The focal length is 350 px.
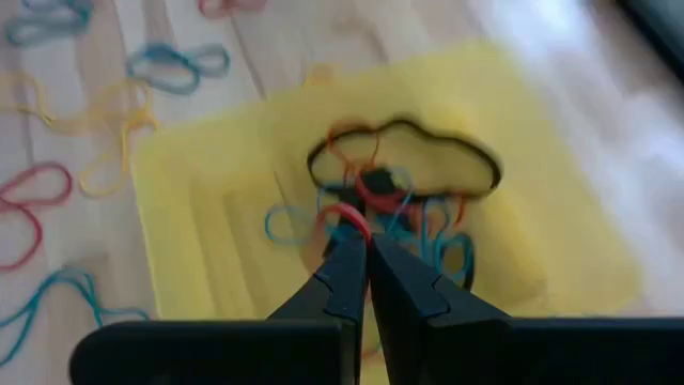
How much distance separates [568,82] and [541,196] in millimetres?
117

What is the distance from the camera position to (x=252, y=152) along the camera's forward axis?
279 mm

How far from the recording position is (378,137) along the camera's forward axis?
28.3 centimetres

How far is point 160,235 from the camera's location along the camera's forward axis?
10.06 inches

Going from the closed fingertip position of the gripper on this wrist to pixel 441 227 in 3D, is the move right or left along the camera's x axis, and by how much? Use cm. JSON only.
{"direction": "right", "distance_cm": 6.4}

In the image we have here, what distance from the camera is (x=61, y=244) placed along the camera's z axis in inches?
9.95

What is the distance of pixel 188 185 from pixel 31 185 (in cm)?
12.2

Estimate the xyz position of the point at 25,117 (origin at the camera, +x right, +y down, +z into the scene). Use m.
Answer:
(-0.263, -0.061, 0.286)

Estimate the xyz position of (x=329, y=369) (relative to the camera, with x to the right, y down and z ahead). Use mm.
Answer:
(-1, 18, 35)

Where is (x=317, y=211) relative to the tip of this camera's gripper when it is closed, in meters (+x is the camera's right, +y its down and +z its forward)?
(-0.028, -0.003, 0.154)

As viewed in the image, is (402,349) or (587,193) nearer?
(402,349)

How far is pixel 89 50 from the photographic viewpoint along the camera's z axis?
1.016 feet

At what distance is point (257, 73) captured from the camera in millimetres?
305

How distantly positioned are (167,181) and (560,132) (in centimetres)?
32.4

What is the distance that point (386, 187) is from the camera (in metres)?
0.240

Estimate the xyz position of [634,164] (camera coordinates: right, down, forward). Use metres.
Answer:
(0.242, -0.021, 0.283)

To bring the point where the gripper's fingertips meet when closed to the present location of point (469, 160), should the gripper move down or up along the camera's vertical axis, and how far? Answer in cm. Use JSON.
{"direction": "up", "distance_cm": 4.2}

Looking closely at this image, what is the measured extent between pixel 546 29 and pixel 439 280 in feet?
1.164

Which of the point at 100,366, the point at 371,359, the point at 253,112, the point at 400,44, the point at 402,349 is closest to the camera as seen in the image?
the point at 100,366

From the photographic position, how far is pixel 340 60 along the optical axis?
1.022 ft

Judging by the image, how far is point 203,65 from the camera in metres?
0.307

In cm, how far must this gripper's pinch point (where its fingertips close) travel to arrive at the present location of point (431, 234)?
15.0

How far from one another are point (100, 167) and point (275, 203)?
14.3cm

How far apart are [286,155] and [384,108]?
91 millimetres

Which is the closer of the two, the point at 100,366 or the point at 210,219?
the point at 100,366

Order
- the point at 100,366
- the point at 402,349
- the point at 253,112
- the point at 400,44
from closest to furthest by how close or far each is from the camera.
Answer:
the point at 100,366 < the point at 402,349 < the point at 253,112 < the point at 400,44

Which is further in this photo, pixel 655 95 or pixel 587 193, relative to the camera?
pixel 655 95
